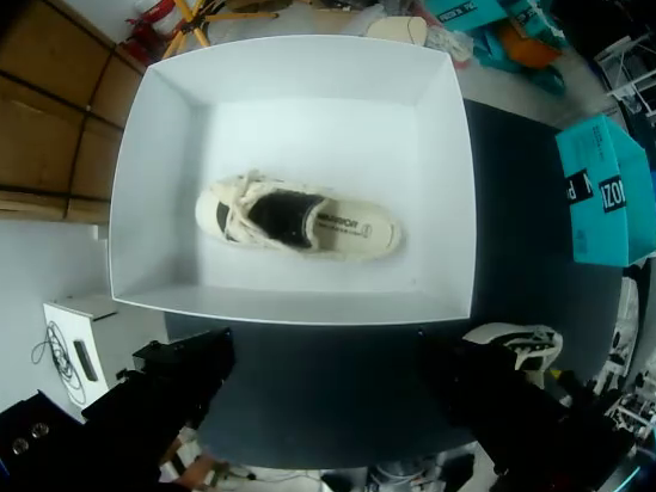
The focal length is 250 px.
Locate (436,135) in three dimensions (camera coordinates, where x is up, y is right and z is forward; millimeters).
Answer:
(138, 137, 275)

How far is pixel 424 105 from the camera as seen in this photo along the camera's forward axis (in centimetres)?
30.1

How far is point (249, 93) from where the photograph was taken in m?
0.318

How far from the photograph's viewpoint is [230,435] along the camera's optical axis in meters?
0.346

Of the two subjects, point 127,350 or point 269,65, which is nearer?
point 269,65

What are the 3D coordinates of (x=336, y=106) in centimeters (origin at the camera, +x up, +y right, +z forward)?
(21.1, 1.4, 34.2)

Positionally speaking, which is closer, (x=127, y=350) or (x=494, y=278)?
(x=494, y=278)

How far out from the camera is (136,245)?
24.4 cm

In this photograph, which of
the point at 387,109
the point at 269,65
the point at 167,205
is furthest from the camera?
the point at 387,109

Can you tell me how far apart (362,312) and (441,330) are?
186 millimetres

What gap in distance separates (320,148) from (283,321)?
245mm

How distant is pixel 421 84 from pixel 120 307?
66.09 inches

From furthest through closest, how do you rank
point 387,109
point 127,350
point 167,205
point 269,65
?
point 127,350, point 387,109, point 167,205, point 269,65

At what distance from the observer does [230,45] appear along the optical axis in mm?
203

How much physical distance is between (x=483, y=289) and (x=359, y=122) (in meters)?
0.327

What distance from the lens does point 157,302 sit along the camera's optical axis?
222 mm

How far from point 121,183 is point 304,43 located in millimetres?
257

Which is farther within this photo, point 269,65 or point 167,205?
point 167,205

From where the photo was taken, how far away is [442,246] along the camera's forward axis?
273 mm

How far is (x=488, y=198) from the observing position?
0.350m

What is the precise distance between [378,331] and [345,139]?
0.282m

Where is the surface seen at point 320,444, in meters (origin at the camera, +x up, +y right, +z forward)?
(-0.355, -0.011, 0.349)

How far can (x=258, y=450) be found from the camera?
34.7 cm
